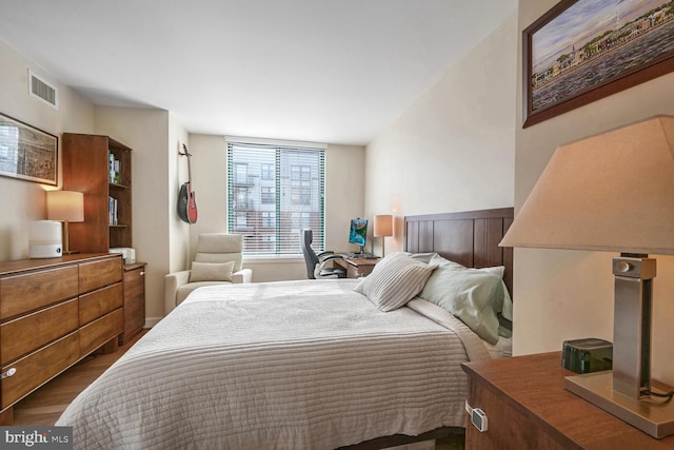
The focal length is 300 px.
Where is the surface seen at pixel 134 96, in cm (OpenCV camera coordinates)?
(-205, -130, 300)

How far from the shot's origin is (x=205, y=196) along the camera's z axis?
4332mm

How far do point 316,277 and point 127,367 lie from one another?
102 inches

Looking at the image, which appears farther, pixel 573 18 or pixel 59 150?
pixel 59 150

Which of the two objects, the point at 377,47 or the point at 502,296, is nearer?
the point at 502,296

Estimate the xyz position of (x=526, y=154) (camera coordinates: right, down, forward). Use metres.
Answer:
(0.80, -0.30, 1.25)

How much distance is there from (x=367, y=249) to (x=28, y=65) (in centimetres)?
398

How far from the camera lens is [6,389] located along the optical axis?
1.64 metres

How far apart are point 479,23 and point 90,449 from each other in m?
2.85

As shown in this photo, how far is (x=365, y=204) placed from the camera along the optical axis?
189 inches

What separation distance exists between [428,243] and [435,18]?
1.73m

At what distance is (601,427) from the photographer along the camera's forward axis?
0.61 meters

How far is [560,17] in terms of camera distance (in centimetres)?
110

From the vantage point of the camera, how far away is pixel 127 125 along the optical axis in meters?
3.30

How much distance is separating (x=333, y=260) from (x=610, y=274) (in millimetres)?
3533

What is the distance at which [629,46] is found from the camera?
88 centimetres

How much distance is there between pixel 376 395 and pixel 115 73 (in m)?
3.17

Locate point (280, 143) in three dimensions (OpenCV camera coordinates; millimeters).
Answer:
(-862, -1241, 4539)

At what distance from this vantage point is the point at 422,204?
9.58 feet

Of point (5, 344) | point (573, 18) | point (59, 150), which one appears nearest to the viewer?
point (573, 18)

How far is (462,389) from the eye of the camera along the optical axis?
52.7 inches

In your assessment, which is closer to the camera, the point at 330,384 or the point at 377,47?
the point at 330,384

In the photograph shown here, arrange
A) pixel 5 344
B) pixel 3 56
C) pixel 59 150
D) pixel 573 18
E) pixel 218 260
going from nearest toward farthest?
pixel 573 18 → pixel 5 344 → pixel 3 56 → pixel 59 150 → pixel 218 260
